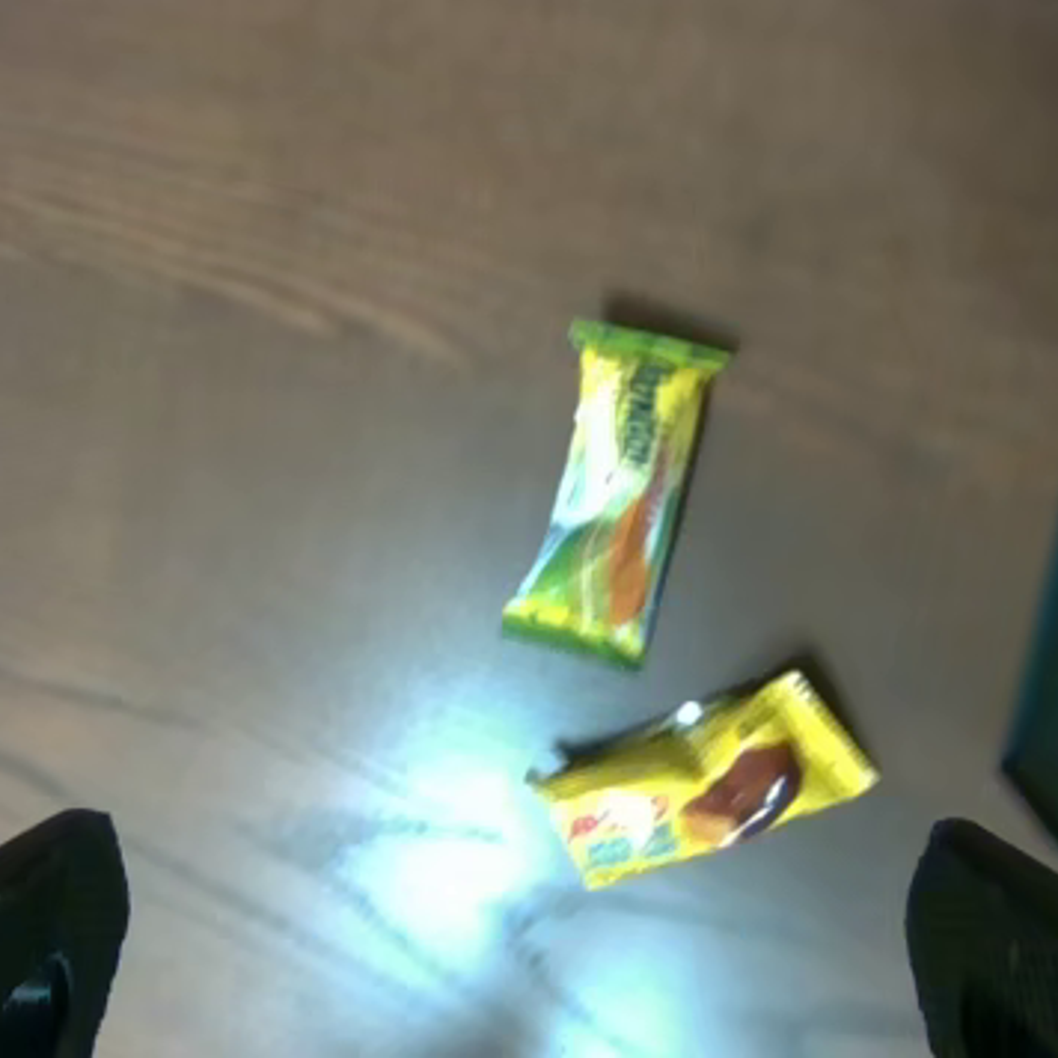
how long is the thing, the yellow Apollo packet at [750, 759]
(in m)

0.107 m end to end.

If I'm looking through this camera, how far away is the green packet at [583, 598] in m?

It's 0.355 m away.

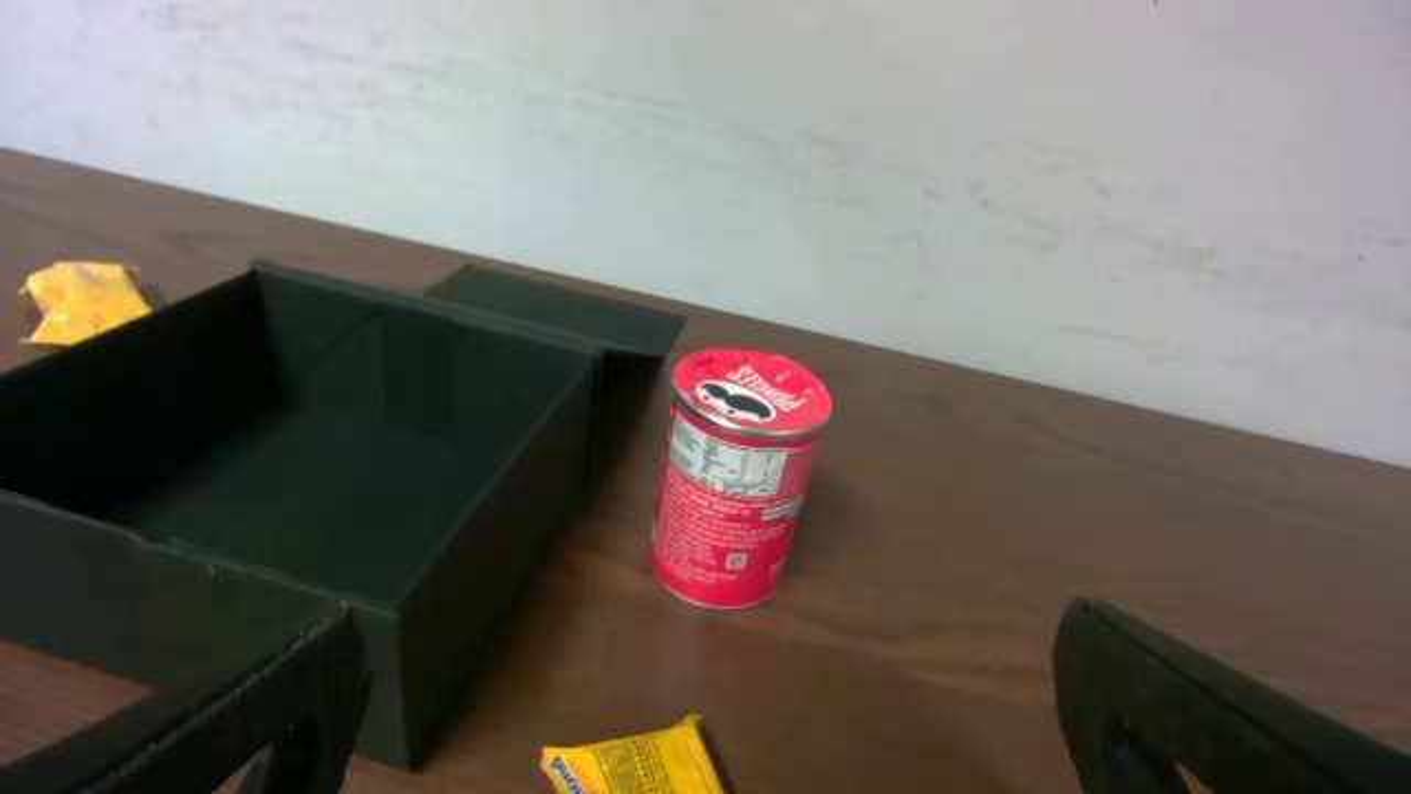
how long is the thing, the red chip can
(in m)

0.118 m end to end.

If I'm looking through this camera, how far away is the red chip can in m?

It's 0.302 m away.

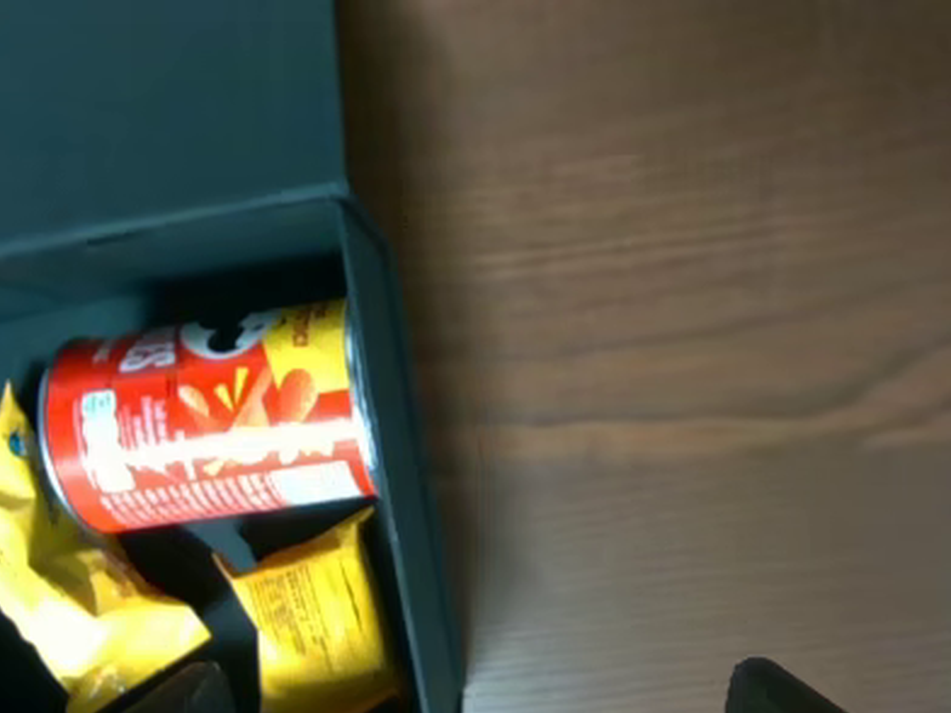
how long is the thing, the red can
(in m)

0.098 m end to end.

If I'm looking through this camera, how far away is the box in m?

It's 0.239 m away.

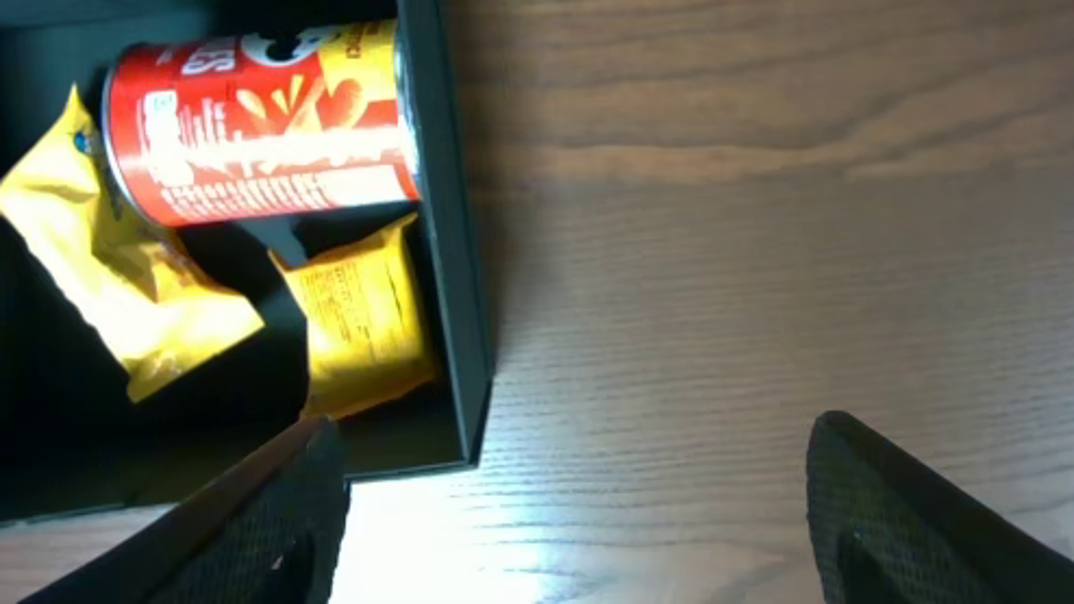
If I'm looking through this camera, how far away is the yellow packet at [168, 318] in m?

It's 0.268 m away.

